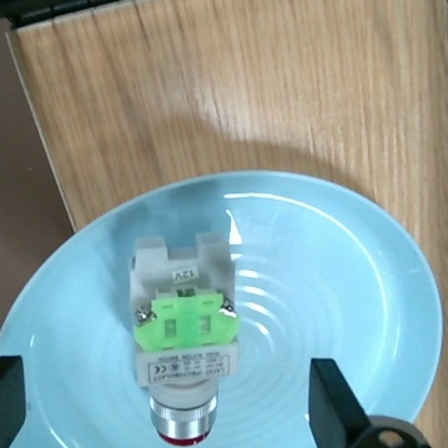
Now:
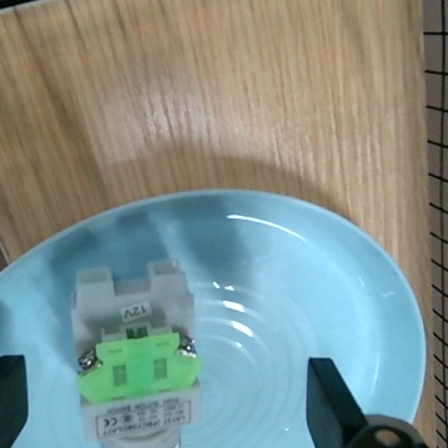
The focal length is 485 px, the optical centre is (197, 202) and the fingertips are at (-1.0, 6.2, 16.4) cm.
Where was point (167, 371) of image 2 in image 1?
[210, 327]
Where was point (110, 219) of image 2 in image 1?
[163, 194]
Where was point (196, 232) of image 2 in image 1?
[238, 209]
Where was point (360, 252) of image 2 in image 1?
[384, 234]
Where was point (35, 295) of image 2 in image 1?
[97, 260]
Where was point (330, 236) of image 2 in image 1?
[357, 218]
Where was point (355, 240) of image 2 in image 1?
[380, 222]
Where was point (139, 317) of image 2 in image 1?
[187, 280]
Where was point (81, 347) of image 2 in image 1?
[138, 303]
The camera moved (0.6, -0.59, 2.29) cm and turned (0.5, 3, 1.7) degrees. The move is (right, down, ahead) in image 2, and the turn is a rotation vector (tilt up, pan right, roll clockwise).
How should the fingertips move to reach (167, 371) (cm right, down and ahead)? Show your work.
In image 1: (210, 327)
Lens distortion: small
Corrected for the turn = (210, 327) rotated by (-0.5, -3, -1.7) degrees = (188, 331)
Shift in y = 331 − 371 = -40 px
Pixels from centre = 331 − 202 = 129 px
Depth = (focal length × move down − pixels from centre × move ahead) / shift = (485 × (-0.59) − 129 × 2.29) / (-40) = (-286.15 − 295.41) / (-40) = -581.56 / (-40) = 14.5 cm
Right of the camera = (x − centre x) × depth / focal length = (167 − 197) × 14.5 / 485 = -0.9 cm
Down from the camera = (y − centre y) × depth / focal length = (371 − 202) × 14.5 / 485 = 5.1 cm
From the fingertips = (right, down, depth) − fingertips = (-0.9, 5.1, 14.5) − (-1.0, 6.2, 16.4) = (0.1, -1.1, -1.9) cm
Is that point where the fingertips would close? maybe
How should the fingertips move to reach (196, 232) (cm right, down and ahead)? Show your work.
In image 1: (238, 209)
Lens distortion: small
Corrected for the turn = (238, 209) rotated by (-0.5, -3, -1.7) degrees = (213, 212)
Shift in y = 212 − 232 = -20 px
Pixels from centre = 212 − 202 = 10 px
Depth = (focal length × move down − pixels from centre × move ahead) / shift = (485 × (-0.59) − 10 × 2.29) / (-20) = (-286.15 − 22.9) / (-20) = -309.05 / (-20) = 15.5 cm
Right of the camera = (x − centre x) × depth / focal length = (196 − 197) × 15.5 / 485 = 0.0 cm
Down from the camera = (y − centre y) × depth / focal length = (232 − 202) × 15.5 / 485 = 1.0 cm
From the fingertips = (right, down, depth) − fingertips = (0.0, 1.0, 15.5) − (-1.0, 6.2, 16.4) = (1.0, -5.2, -0.9) cm
Is that point where the fingertips would close? no
